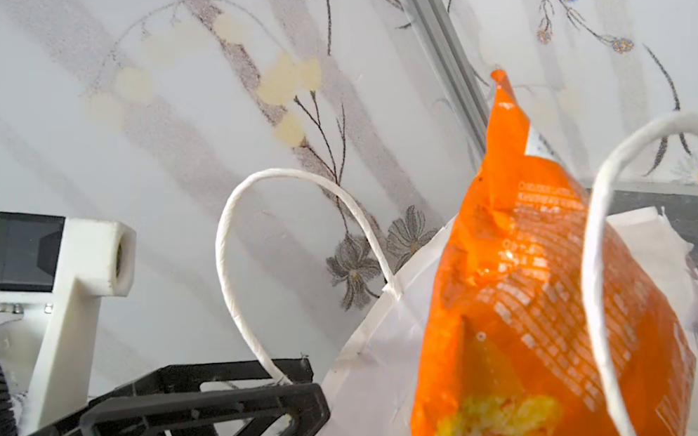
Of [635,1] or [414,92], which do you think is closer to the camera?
[635,1]

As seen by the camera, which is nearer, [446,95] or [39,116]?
[39,116]

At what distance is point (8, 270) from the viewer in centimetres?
21.4

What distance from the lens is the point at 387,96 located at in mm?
689

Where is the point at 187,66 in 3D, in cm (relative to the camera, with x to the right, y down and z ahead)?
(-16.5, -14.8, 56.0)

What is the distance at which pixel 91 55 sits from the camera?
518 millimetres

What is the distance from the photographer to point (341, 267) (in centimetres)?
67.6

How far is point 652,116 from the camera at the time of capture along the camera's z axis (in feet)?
1.790

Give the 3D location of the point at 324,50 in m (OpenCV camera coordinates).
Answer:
(-0.023, -0.196, 0.635)

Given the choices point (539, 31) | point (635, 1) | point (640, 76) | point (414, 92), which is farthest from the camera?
point (414, 92)

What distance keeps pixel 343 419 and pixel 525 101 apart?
56.7 centimetres

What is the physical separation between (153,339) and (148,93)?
24.6 centimetres

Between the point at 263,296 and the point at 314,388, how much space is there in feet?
1.418

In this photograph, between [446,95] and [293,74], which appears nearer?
[293,74]

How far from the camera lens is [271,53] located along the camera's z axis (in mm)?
603

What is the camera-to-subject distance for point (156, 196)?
554 millimetres

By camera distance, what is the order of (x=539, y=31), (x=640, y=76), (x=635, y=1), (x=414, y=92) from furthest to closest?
(x=414, y=92) > (x=539, y=31) > (x=640, y=76) > (x=635, y=1)

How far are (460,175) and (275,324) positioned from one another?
0.363 m

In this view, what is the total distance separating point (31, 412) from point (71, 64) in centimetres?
39.2

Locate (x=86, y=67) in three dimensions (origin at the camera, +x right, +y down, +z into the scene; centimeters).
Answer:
(-24.2, -13.0, 51.5)

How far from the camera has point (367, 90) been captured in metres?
0.670

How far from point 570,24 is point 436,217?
0.316 metres

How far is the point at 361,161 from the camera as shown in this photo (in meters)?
0.676
